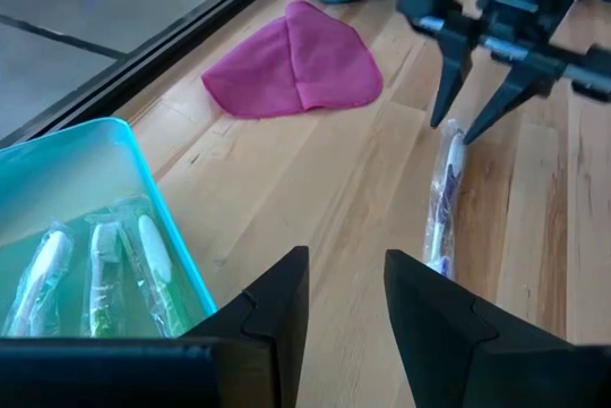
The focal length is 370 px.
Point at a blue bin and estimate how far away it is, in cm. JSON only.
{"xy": [57, 177], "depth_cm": 25.5}
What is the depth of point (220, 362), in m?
0.035
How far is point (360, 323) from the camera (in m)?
0.229
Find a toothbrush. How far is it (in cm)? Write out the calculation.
Position in the image: (104, 295)
Endpoints: (91, 279), (121, 279)
Span in the image = 121 − 91 = 30 px
Actual span ≈ 1.8 cm
Depth = focal length × actual span / span in the image = 370 × 1.8 / 30 = 22.2 cm
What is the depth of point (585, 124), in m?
0.358
